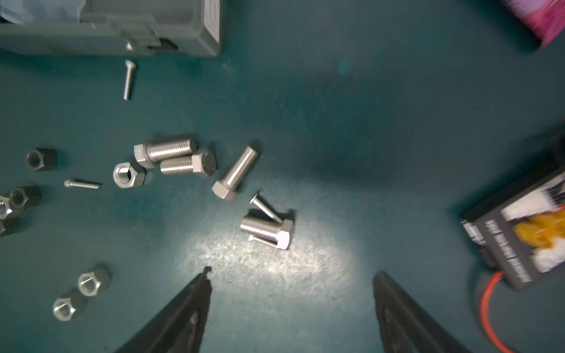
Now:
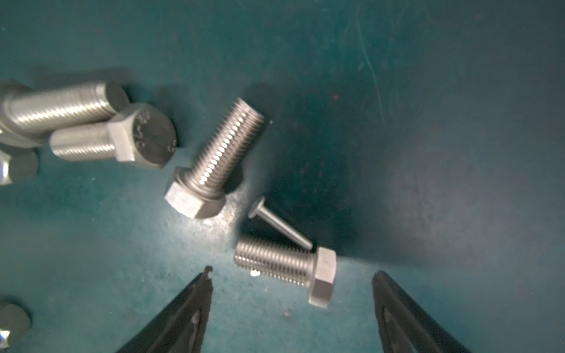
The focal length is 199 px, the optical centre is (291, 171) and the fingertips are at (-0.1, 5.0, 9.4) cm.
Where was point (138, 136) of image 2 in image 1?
[203, 161]
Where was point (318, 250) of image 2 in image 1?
[283, 221]
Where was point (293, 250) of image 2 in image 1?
[270, 223]
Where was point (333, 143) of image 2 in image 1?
[292, 166]
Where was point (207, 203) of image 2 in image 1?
[230, 192]
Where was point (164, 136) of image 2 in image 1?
[212, 163]
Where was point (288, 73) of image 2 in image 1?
[269, 135]
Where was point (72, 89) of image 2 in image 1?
[176, 142]
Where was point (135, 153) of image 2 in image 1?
[201, 168]
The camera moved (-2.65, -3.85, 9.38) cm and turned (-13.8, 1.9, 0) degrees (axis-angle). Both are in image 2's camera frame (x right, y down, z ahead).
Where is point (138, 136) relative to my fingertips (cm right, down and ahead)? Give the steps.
In image 1: (203, 161)
Lens distortion: small
With the camera's turn undone = (203, 161) rotated by (13.8, -1.9, 0) degrees = (191, 111)
Parallax in x = 191 − 138 = 53 px
Pixels from centre = 191 − 291 = -100 px
Depth = (focal length × move right − pixels from centre × move ahead) / parallax = (199 × (-2.65) − (-100) × 9.38) / 53 = (-527.35 − (-938)) / 53 = 410.65 / 53 = 7.7 cm
Right of the camera = (x − centre x) × depth / focal length = (138 − 291) × 7.7 / 199 = -5.9 cm
Down from the camera = (y − centre y) × depth / focal length = (136 − 171) × 7.7 / 199 = -1.4 cm
From the fingertips = (right, down, depth) − fingertips = (-5.9, -1.4, 7.7) − (-0.1, 5.0, 9.4) = (-5.8, -6.4, -1.7) cm
Between the fingers? no
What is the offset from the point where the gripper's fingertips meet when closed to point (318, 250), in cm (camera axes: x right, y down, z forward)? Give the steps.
In image 1: (283, 221)
Lens distortion: small
With the camera's turn undone = (283, 221) rotated by (13.8, -1.9, 0) degrees = (277, 172)
Parallax in y = 172 − 250 = -78 px
Pixels from centre = 172 − 171 = 1 px
Depth = (focal length × move down − pixels from centre × move ahead) / parallax = (199 × (-3.85) − 1 × 9.38) / (-78) = (-766.15 − 9.38) / (-78) = -775.53 / (-78) = 9.9 cm
Right of the camera ≈ 1.4 cm
Down from the camera ≈ 3.7 cm
From the fingertips = (right, down, depth) − fingertips = (1.4, 3.7, 9.9) − (-0.1, 5.0, 9.4) = (1.5, -1.3, 0.5) cm
Between the fingers? maybe
